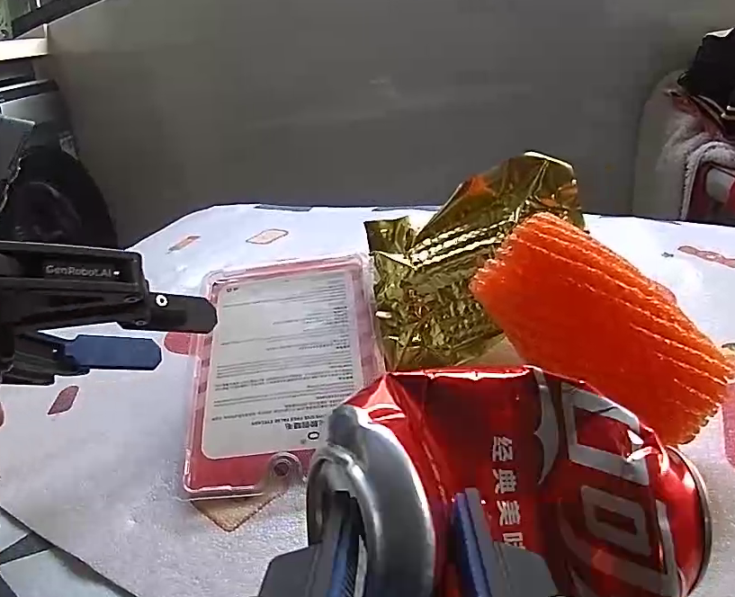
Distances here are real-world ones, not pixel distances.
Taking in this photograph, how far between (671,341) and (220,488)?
0.692 feet

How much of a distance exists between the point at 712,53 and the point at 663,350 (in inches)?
43.40

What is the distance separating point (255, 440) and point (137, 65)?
3.761 ft

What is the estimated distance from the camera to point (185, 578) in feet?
0.675

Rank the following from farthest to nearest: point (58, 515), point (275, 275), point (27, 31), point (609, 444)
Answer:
1. point (27, 31)
2. point (275, 275)
3. point (58, 515)
4. point (609, 444)

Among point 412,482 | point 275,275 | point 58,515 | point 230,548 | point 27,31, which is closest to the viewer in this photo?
point 412,482

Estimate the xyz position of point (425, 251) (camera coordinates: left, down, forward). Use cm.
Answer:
(-3.2, -2.6, 30.6)

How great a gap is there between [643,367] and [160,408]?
282 mm

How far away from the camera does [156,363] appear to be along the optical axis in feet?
0.992

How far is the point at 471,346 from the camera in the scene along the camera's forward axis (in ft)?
0.912

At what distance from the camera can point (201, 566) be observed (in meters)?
0.210

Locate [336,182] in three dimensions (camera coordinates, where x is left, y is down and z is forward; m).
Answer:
(0.074, -0.268, 1.265)

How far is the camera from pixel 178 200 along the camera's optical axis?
1257 mm

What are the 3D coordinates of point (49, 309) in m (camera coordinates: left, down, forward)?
(0.128, 0.001, 0.197)

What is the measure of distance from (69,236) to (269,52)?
584 millimetres

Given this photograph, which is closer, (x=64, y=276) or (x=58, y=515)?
(x=64, y=276)

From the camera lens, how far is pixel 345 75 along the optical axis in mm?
1152

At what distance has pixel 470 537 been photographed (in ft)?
0.309

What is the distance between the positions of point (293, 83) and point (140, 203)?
45.8 cm

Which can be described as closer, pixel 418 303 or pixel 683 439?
pixel 683 439

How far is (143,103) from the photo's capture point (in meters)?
1.150

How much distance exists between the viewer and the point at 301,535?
0.220 m

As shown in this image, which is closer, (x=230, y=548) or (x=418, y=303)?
(x=230, y=548)
